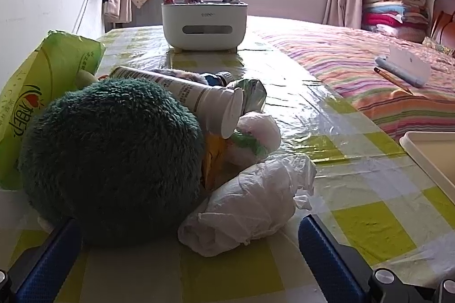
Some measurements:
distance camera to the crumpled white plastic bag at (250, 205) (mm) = 155
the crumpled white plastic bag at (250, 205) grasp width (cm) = 4.3
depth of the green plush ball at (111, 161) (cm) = 12.1
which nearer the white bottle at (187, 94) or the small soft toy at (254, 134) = white bottle
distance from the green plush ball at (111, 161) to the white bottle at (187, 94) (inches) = 2.9
